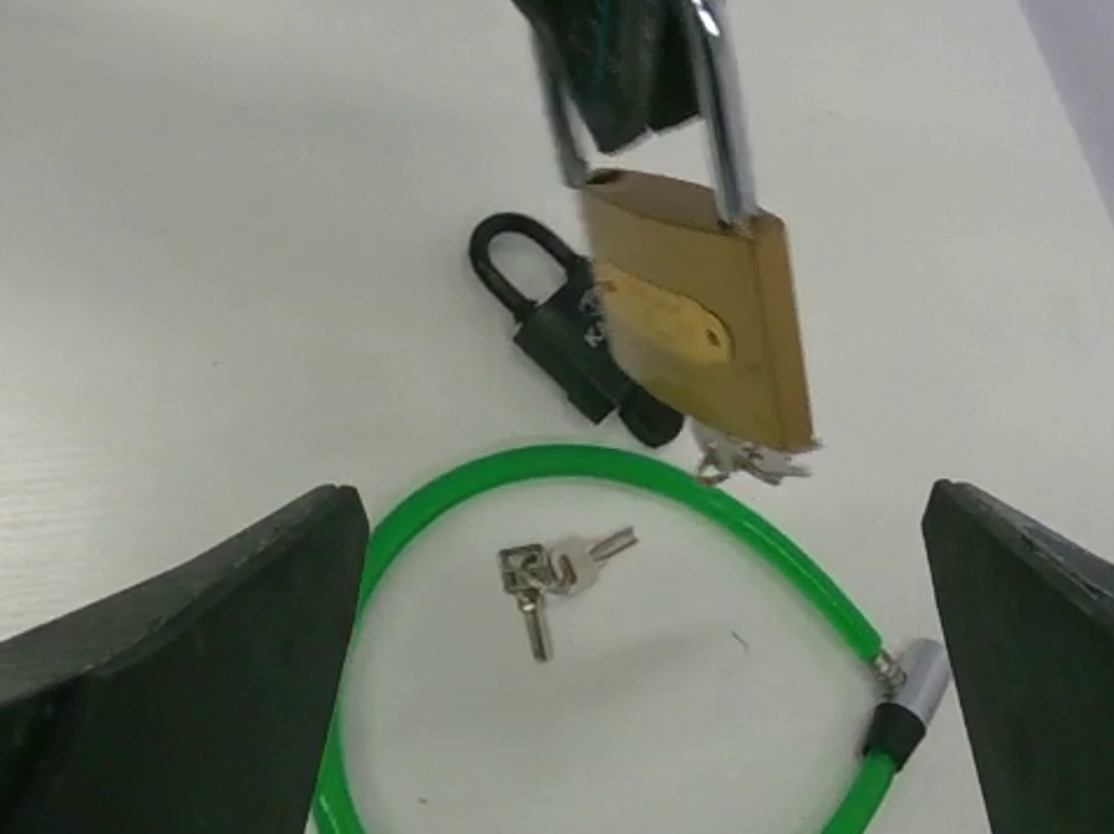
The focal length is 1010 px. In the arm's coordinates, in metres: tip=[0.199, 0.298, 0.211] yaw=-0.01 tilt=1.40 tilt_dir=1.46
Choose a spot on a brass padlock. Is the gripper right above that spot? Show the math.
Brass padlock: pixel (692, 251)
Spot straight below the gripper: (304, 712)
Error right in the image ≈ 0.020 m
Error up in the image ≈ 0.062 m
Image right, in the arm's axes = (cos(yaw), sin(yaw)) = (cos(-0.01), sin(-0.01)) = (1.000, -0.010)
Image up, in the arm's axes = (-sin(yaw), cos(yaw)) = (0.010, 1.000)
Move = error right · image right + error up · image up = 0.020 · (1.000, -0.010) + 0.062 · (0.010, 1.000) = (0.021, 0.062) m
New position = tip + move = (0.199, 0.298) + (0.021, 0.062) = (0.220, 0.360) m
Distance to move = √(0.021² + 0.062²) = 0.065 m
Lined up (within 0.02 m)? 0.065 ≥ 0.02, so no
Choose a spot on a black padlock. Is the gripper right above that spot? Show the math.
Black padlock: pixel (561, 325)
Spot straight below the gripper: (304, 712)
Error right in the image ≈ 0.067 m
Error up in the image ≈ 0.143 m
Image right, in the arm's axes = (cos(yaw), sin(yaw)) = (cos(-0.01), sin(-0.01)) = (1.000, -0.010)
Image up, in the arm's axes = (-sin(yaw), cos(yaw)) = (0.010, 1.000)
Move = error right · image right + error up · image up = 0.067 · (1.000, -0.010) + 0.143 · (0.010, 1.000) = (0.068, 0.142) m
New position = tip + move = (0.199, 0.298) + (0.068, 0.142) = (0.267, 0.440) m
Distance to move = √(0.068² + 0.142²) = 0.157 m
Lined up (within 0.02 m)? 0.157 ≥ 0.02, so no
